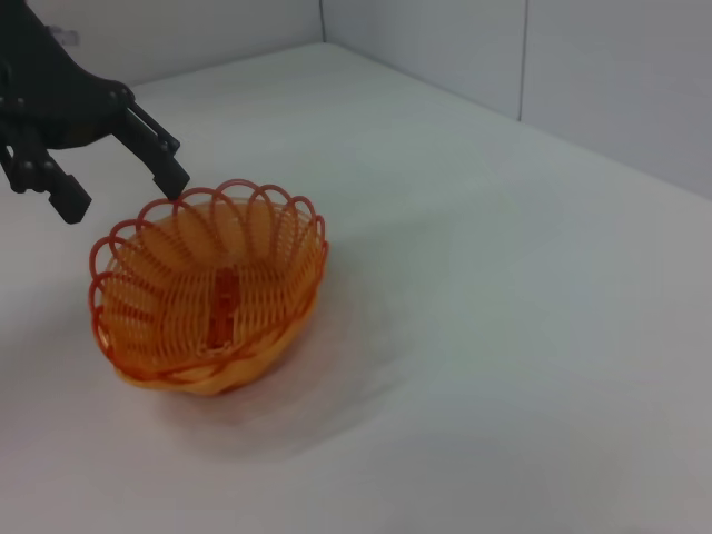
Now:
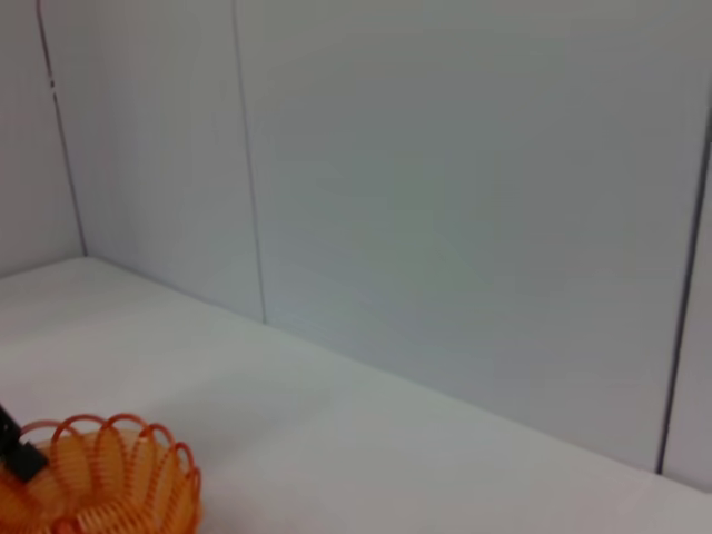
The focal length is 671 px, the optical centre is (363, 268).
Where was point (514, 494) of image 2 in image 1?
out of view
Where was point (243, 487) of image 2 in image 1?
[505, 283]
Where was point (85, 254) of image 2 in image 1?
[324, 39]
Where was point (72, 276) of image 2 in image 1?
[315, 62]
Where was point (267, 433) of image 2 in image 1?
[528, 233]
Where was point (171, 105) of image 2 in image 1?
out of view
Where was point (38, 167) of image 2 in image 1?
out of view
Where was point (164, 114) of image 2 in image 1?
out of view
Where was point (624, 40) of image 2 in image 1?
out of view
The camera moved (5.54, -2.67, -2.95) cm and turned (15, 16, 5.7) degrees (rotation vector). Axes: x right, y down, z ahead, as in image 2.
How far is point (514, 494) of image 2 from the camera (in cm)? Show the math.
Match in image 1: out of view, so can't triangulate
Depth by eye ≈ 43.1 cm
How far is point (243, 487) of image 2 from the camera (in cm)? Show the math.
Match in image 1: (505, 283)
Lens distortion: small
With the camera's turn undone = (505, 283) rotated by (-15, -16, -5.7) degrees = (326, 457)
Disparity in x = 326 - 243 = 83 px
Pixels from centre = 326 - 363 = -37 px
Depth = (focal length * move right - pixels from centre * move ahead) / disparity = (671 * 5.54 - (-37) * (-2.95)) / 83 = (3717.34 - 109.15) / 83 = 3608.19 / 83 = 43.5 cm
